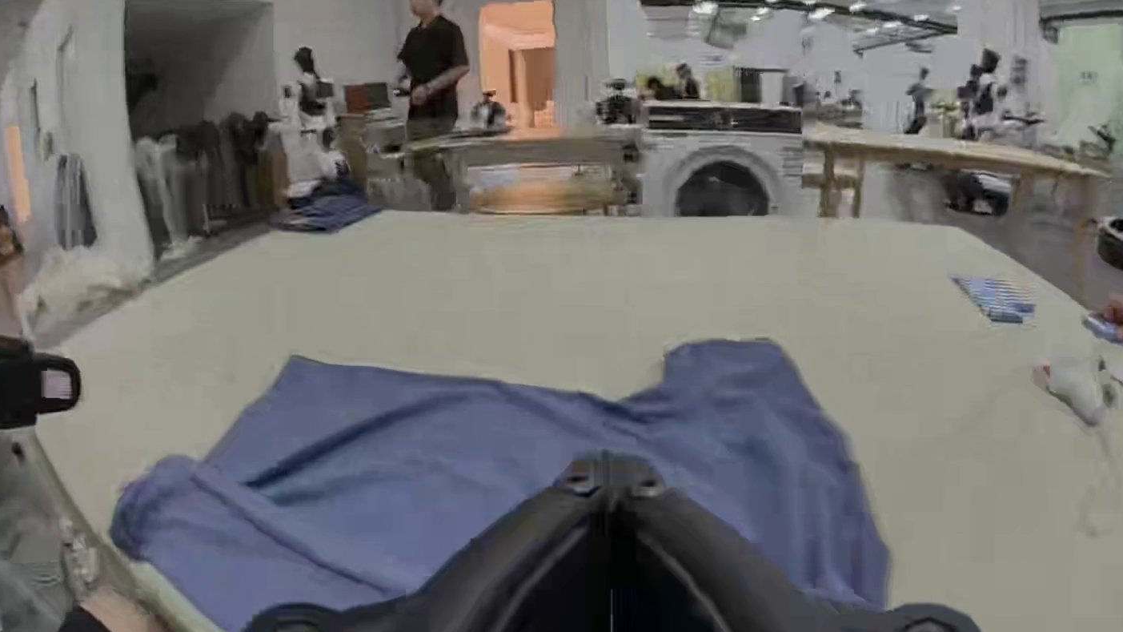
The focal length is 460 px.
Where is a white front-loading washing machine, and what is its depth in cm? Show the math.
Position in the image: (715, 159)
Edges: (641, 158), (802, 158)
Size in the image = 802 - 641 = 161 px
Real size: about 58.5 cm
Distance from the camera = focal length * real size / size in the image = 460 * 58.5 / 161 = 167.1 cm
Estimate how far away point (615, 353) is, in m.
0.547
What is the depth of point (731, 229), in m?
1.060
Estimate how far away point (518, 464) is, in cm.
36.2
